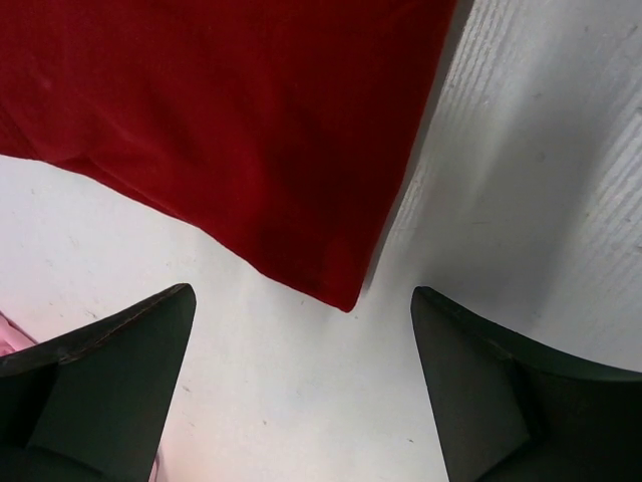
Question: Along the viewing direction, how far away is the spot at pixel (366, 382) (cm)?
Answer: The camera is 18.6 centimeters from the spot at pixel (366, 382).

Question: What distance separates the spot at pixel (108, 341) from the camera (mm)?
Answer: Approximately 89 millimeters.

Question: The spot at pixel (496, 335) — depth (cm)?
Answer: Looks like 9.4 centimeters.

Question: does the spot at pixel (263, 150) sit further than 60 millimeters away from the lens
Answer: yes

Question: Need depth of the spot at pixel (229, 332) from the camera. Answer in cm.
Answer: 21.7 centimeters.

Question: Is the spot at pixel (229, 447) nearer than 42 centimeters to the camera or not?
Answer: yes

